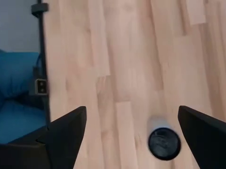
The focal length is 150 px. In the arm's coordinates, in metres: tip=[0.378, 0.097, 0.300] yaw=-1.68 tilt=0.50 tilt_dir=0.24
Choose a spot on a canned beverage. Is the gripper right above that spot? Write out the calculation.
Canned beverage: at (163, 143)
Where the gripper would land: (144, 104)
Offset right in the picture ~ 0.034 m
Offset up in the picture ~ -0.063 m
Picture right, in the arm's axes = (cos(yaw), sin(yaw)) = (cos(-1.68), sin(-1.68)) = (-0.109, -0.994)
Picture up, in the arm's axes = (-sin(yaw), cos(yaw)) = (0.994, -0.109)
Move = offset right * picture right + offset up * picture up = 0.034 * (-0.109, -0.994) + (-0.063) * (0.994, -0.109) = (-0.066, -0.027) m
Goal = tip + move = (0.378, 0.097) + (-0.066, -0.027) = (0.312, 0.070) m
Distance to move = sqrt((-0.066)**2 + (-0.027)**2) = 0.071 m
Lined up (within 0.02 m)? 0.071 >= 0.02, so no
